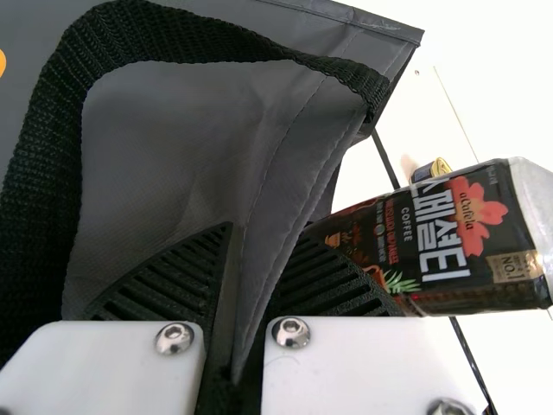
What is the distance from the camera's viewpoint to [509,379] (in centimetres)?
53.6

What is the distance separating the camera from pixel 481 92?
0.675m

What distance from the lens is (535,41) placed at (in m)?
0.596

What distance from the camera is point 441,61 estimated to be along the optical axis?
2.381 ft

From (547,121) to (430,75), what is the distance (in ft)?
0.755

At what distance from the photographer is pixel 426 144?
617 mm

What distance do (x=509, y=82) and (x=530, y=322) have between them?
45.2cm

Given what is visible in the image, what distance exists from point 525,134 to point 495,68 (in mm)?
140

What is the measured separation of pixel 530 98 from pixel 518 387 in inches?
19.73

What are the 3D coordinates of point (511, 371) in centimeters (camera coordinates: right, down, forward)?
(38.5, 27.7, 54.6)

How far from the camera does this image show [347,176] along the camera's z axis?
1.582 feet

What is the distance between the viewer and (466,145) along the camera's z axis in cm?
69.7

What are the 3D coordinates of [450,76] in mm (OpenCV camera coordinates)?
(372, -269, 715)

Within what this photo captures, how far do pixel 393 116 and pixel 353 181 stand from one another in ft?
0.610

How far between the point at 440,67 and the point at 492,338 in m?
0.550

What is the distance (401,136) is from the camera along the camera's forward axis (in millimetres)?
585

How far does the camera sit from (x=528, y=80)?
0.611 metres

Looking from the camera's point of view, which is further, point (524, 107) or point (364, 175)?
point (524, 107)

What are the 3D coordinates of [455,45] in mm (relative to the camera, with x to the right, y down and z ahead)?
(366, -321, 682)
